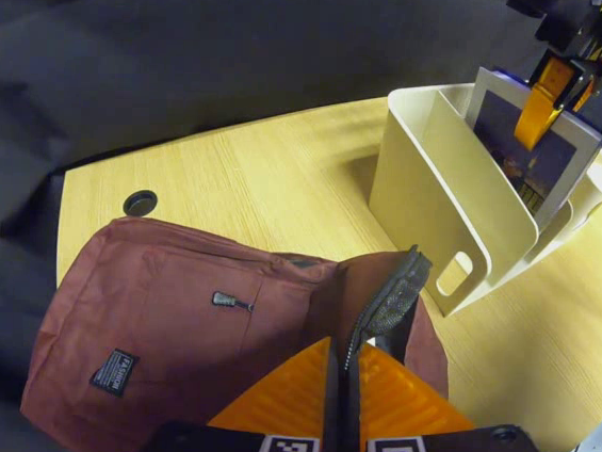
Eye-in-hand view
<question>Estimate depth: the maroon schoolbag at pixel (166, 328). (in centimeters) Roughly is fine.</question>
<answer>Its depth is about 28 cm.</answer>
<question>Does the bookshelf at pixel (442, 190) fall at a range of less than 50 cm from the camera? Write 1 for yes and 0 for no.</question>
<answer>1</answer>
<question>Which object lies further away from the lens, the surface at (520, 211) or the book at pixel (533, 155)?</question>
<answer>The more distant is the surface at (520, 211).</answer>
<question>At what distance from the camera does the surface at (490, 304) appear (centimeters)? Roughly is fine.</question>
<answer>40 cm from the camera.</answer>
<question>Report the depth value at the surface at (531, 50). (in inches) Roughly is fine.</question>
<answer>I'd say 23 in.</answer>
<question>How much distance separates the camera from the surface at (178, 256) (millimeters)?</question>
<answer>That's 323 mm.</answer>
